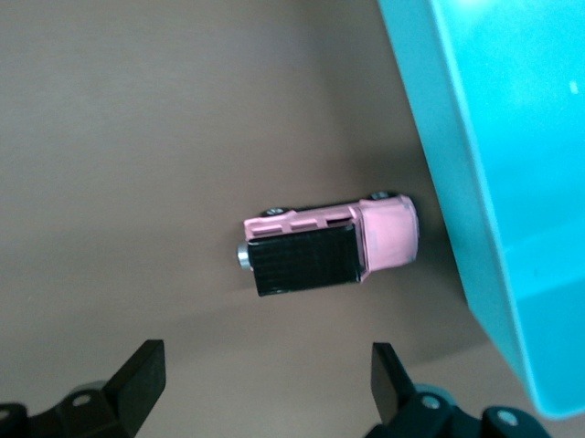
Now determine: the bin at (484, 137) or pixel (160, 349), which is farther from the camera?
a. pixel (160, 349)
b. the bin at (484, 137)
b. the bin at (484, 137)
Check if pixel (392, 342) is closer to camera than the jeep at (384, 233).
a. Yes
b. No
b. No
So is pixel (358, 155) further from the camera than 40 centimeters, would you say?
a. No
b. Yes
a. No
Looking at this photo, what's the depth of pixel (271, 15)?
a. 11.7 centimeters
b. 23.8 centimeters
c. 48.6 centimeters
b. 23.8 centimeters
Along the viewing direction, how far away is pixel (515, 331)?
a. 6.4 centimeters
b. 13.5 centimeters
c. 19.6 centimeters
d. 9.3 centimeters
c. 19.6 centimeters
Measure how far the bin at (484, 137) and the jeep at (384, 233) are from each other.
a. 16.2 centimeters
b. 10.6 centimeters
b. 10.6 centimeters
